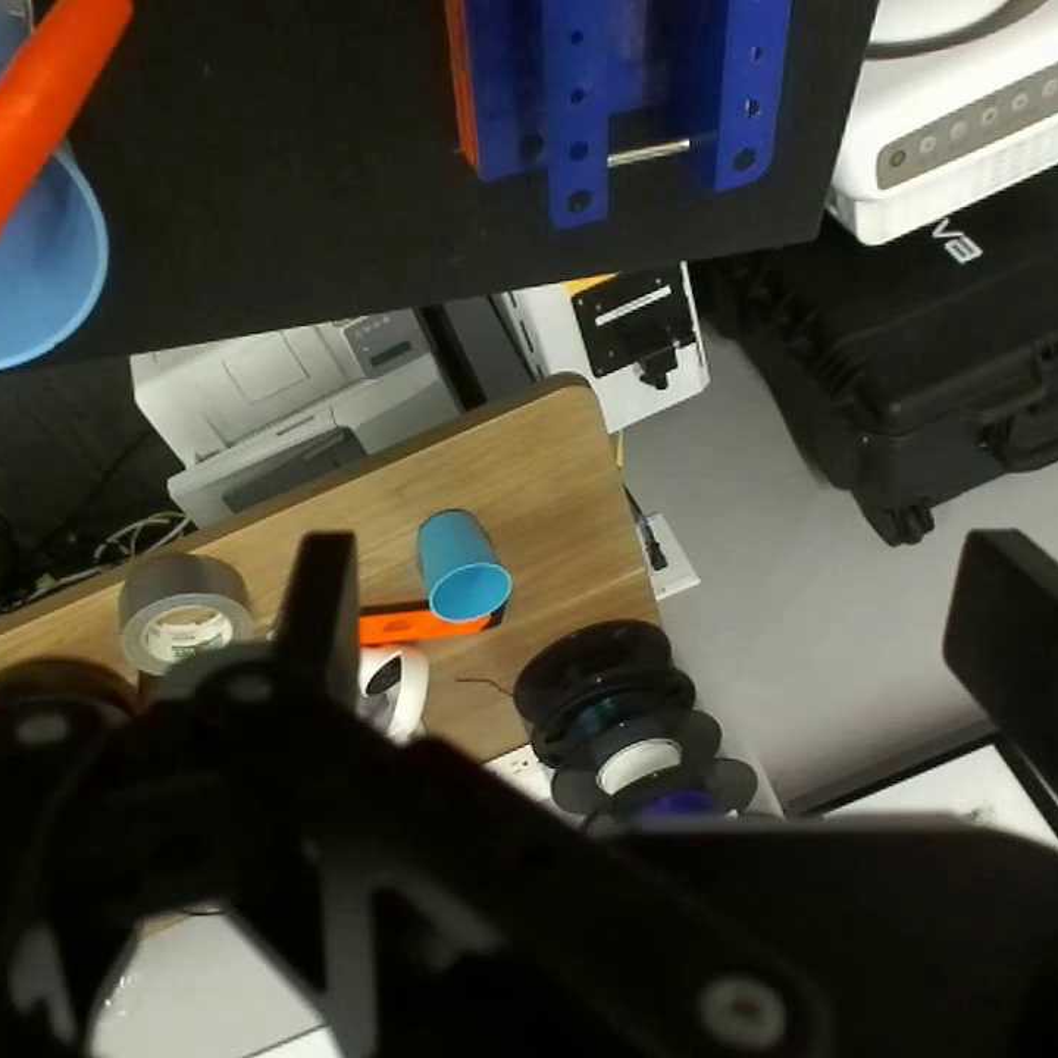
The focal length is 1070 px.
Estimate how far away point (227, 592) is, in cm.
98.0
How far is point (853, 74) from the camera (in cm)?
51.6
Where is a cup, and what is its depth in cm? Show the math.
Position in the image: (468, 582)
Opposite edges: (454, 511), (475, 619)
Size in the image = √((475 - 454)² + (619 - 511)²) = 110 px
Physical size ≈ 10.8 cm
Depth = focal length × physical size / size in the image = 1070 × 10.8 / 110 = 105.1 cm
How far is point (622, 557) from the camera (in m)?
1.201
